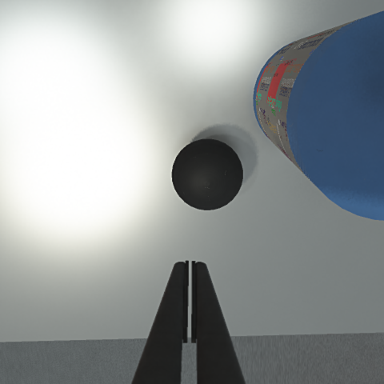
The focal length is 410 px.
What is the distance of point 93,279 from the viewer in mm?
293

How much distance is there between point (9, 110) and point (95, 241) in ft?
0.33

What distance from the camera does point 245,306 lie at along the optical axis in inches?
11.64

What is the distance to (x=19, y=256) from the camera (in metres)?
0.29

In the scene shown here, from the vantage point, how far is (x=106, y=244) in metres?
0.28

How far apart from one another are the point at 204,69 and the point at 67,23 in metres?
0.09

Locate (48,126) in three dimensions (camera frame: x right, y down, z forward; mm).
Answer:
(-92, -42, 263)

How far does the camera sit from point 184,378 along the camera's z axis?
140.1cm

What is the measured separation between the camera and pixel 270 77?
20.2 cm

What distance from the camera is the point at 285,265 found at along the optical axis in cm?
28.6

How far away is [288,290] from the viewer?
29.1 centimetres

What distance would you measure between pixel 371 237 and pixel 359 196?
0.547ft

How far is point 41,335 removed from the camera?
0.31m

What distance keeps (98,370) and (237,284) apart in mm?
1285

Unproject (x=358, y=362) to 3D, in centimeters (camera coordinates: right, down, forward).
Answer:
(55.0, 56.3, 136.4)

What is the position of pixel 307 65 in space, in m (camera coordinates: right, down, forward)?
(0.039, -0.043, 0.140)
